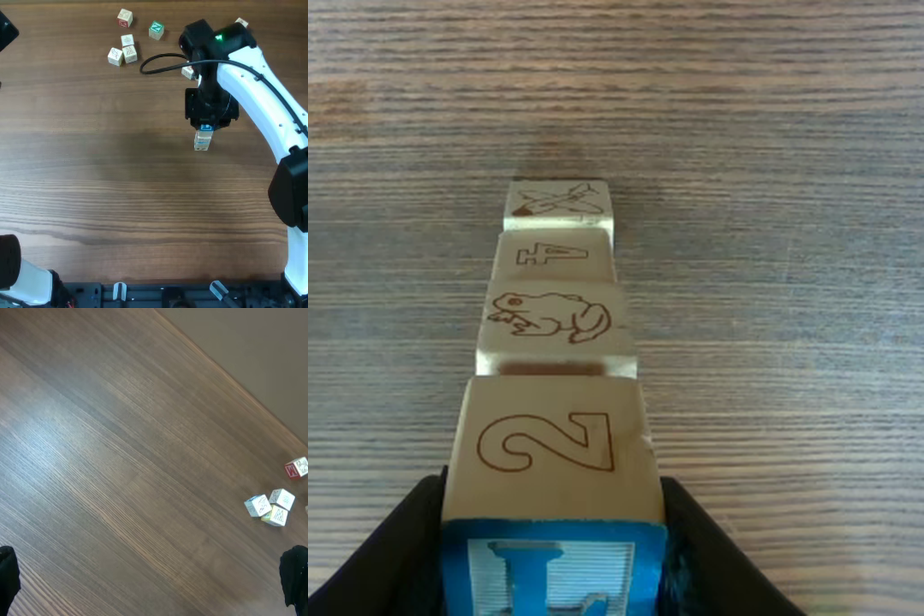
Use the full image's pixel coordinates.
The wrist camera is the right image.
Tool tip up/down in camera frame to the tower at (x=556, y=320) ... up
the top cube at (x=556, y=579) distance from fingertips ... 0.6 inches
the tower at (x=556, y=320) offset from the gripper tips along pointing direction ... 1.1 inches
